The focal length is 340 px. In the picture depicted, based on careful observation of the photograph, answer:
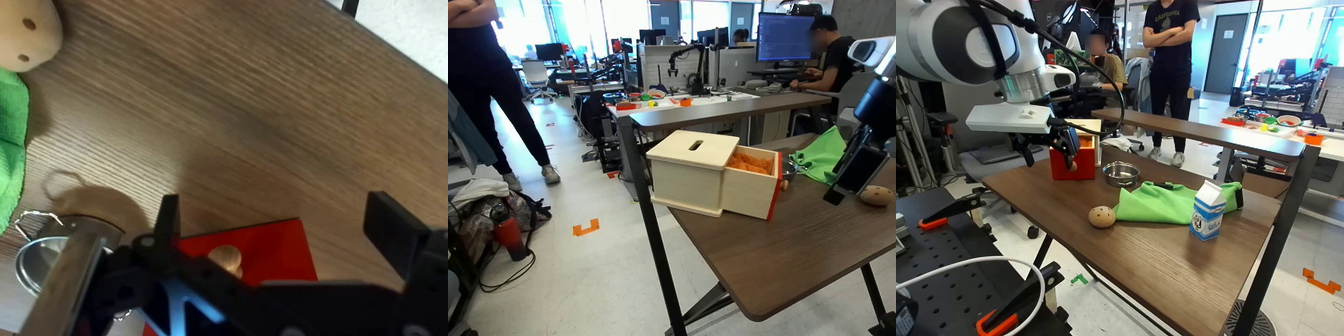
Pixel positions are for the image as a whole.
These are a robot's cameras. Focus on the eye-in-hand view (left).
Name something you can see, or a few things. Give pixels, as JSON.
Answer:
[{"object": "polished-looking wooden knob", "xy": [224, 256]}]

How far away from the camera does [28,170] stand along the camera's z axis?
0.851 ft

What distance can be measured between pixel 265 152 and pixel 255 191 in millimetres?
36

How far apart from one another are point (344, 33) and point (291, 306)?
0.163 meters

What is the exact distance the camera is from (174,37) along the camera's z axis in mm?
199

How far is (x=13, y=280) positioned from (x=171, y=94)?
0.273 m

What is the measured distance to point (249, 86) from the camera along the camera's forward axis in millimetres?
214

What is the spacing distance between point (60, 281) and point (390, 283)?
0.308m

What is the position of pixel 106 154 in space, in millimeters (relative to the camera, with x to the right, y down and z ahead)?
(-86, -10, 248)

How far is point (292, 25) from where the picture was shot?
0.193m

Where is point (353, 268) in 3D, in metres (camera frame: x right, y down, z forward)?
(0.115, 0.090, 0.307)

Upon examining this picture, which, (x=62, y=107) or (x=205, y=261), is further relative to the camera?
(x=62, y=107)

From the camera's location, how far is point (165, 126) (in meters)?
0.233

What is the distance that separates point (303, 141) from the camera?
0.236m

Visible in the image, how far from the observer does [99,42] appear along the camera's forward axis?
0.202m

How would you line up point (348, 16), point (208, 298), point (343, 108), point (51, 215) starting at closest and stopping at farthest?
point (208, 298) → point (348, 16) → point (343, 108) → point (51, 215)

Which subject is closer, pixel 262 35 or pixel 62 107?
pixel 262 35

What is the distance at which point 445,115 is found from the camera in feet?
0.723
